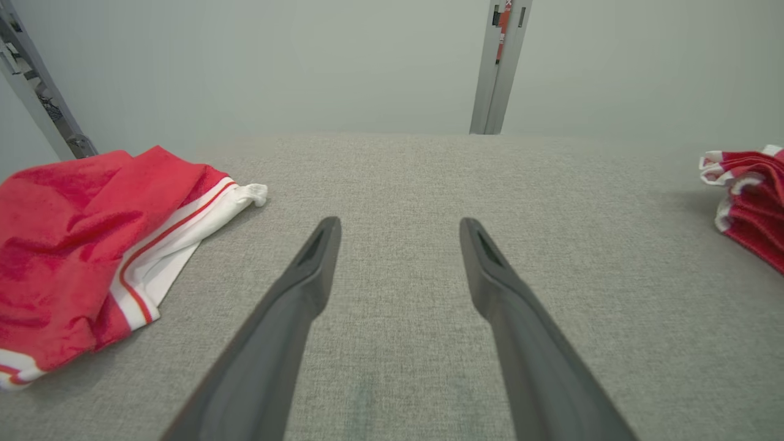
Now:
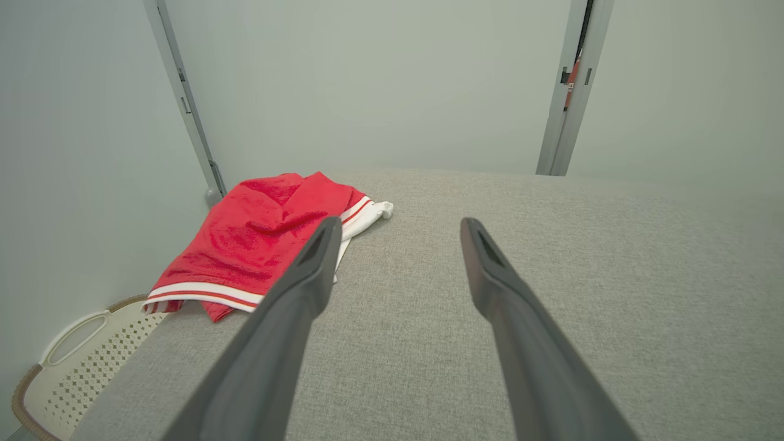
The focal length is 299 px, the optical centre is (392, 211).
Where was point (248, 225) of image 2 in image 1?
[12, 244]
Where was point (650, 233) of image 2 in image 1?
[589, 202]
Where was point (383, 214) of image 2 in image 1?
[252, 202]
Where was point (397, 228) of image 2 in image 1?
[271, 221]
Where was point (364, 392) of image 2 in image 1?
out of view
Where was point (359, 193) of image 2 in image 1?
[217, 174]
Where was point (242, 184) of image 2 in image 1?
[18, 175]
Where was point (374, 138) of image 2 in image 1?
[283, 96]
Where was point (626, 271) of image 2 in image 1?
[561, 260]
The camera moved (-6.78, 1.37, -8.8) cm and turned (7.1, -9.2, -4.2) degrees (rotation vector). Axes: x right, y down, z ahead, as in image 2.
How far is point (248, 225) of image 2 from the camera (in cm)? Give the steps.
Match in image 1: (12, 244)
Lens distortion: too large to triangulate
Depth ≈ 29.1 cm
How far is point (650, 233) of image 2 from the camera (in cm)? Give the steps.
Match in image 1: (589, 202)
Lens distortion: small
Corrected for the turn = (589, 202) rotated by (-7.1, 9.2, 4.2) degrees = (667, 259)
Disparity in y = 259 - 233 = 26 px
Pixels from centre = 259 - 211 = 48 px
Depth = (focal length · move down - pixels from centre · move ahead) / disparity = (299 · 1.37 - 48 · (-8.8)) / 26 = (409.63 - (-422.4)) / 26 = 832.03 / 26 = 32.0 cm
